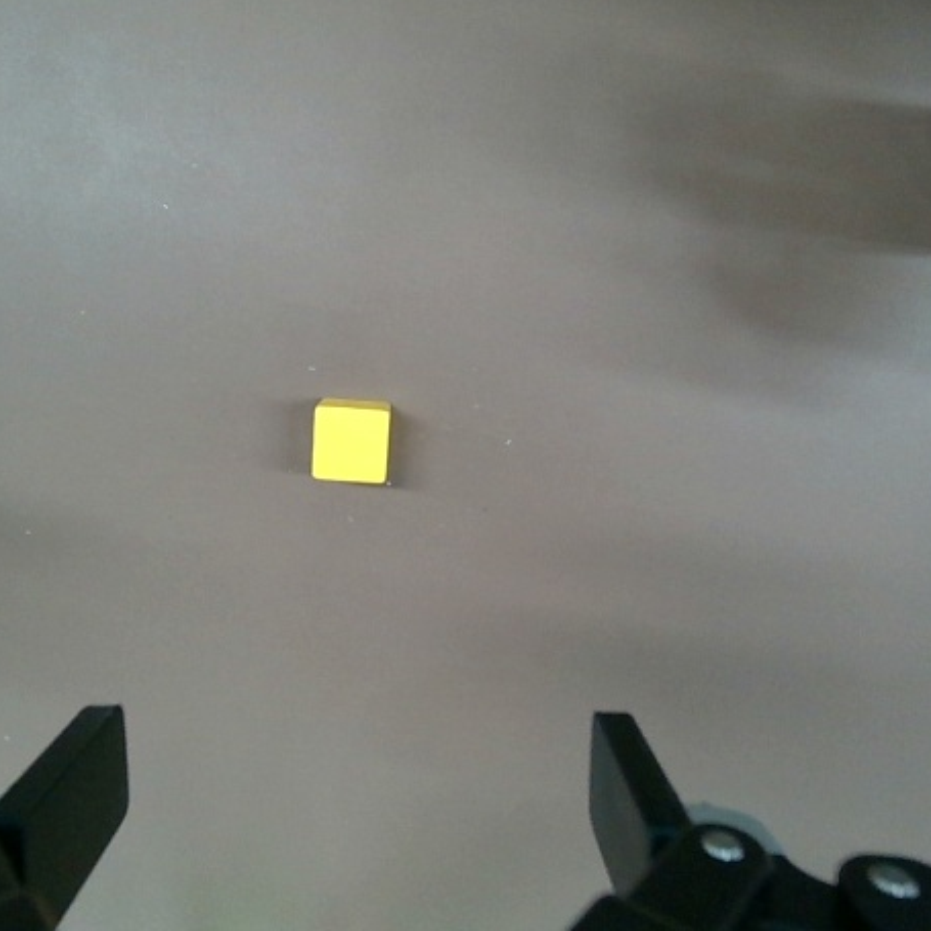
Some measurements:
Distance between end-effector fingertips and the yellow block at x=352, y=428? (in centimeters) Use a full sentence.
The yellow block at x=352, y=428 lies roughly 36.9 cm from the fingertips.
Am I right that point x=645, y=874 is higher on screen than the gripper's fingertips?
No.
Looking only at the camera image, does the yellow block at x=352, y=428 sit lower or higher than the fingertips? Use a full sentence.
The yellow block at x=352, y=428 is higher in the camera image.
